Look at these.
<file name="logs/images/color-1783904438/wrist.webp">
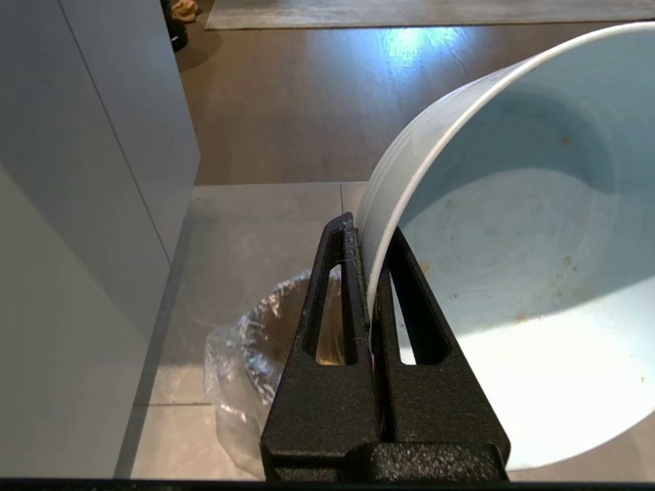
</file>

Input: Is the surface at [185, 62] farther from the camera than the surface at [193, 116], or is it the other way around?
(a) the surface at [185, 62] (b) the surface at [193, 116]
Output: a
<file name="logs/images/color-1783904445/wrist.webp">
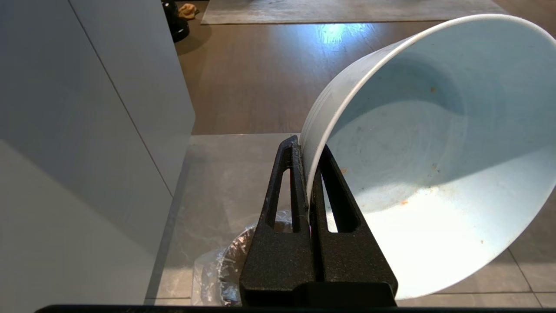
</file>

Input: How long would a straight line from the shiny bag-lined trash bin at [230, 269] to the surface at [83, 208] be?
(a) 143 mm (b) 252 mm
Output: b
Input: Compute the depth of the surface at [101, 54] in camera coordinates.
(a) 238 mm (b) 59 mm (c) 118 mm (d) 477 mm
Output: d
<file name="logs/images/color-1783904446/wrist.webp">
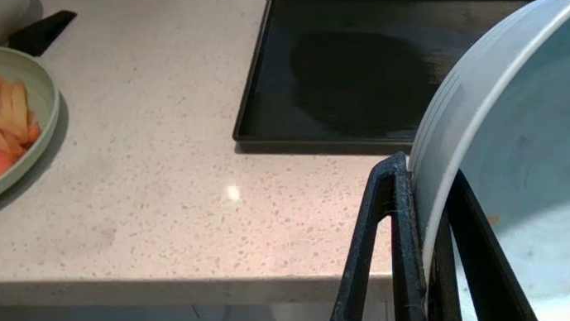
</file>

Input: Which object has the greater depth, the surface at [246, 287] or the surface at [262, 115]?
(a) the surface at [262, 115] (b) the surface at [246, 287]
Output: a
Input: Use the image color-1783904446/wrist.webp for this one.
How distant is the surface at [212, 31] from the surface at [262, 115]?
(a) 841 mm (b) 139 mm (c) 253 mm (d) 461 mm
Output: b
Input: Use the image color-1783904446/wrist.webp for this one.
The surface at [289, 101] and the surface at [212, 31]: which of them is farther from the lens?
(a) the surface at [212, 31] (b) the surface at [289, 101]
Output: a
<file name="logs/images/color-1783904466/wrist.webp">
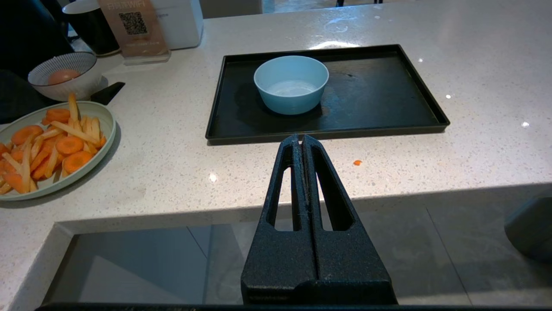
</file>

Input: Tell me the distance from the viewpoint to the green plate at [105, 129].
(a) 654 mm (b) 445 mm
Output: b
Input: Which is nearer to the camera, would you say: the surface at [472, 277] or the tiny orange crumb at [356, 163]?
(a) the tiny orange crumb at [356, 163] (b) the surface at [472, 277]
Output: a
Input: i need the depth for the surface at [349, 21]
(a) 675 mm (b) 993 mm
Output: a
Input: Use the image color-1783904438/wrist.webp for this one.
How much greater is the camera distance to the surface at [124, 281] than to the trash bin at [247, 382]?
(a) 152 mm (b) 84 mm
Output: a
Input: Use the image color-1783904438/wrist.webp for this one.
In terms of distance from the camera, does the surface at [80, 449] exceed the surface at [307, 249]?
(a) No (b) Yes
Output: a
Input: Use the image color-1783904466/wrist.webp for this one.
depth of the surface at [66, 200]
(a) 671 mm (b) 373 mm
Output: b
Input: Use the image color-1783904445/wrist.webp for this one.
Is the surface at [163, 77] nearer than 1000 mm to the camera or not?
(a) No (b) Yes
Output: b
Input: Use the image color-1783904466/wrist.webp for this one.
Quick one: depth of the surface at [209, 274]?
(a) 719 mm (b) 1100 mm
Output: b
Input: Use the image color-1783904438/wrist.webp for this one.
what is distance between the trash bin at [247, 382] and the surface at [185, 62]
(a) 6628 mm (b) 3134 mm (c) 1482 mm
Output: c
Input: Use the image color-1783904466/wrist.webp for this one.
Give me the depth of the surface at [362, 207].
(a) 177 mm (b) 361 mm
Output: b
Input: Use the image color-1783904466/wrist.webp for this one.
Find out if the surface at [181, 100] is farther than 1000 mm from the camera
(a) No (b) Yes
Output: a
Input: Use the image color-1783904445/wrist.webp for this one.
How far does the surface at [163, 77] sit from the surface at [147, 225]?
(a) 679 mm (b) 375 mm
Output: b
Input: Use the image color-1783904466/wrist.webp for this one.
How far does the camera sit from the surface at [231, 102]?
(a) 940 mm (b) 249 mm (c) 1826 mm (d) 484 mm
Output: d
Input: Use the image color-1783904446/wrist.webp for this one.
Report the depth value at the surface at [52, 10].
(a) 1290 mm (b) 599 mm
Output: b
